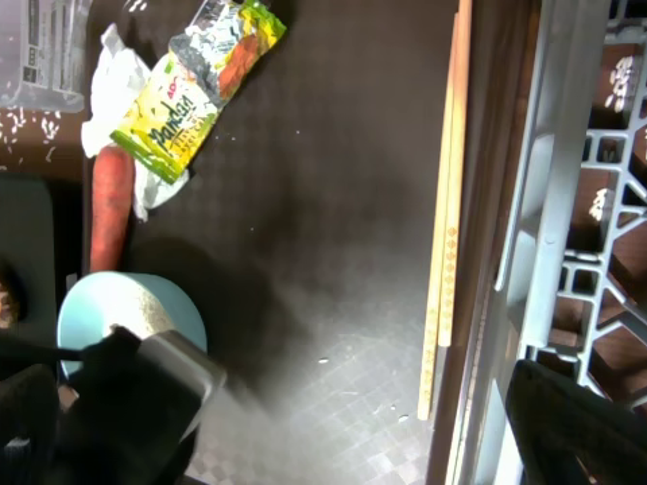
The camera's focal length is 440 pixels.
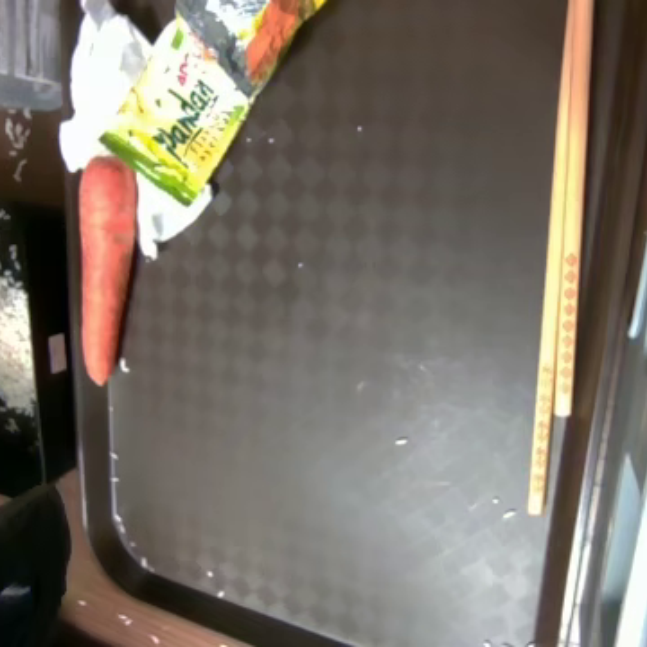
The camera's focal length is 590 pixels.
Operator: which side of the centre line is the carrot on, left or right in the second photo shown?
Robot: Left
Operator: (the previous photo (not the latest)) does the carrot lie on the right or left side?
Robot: Left
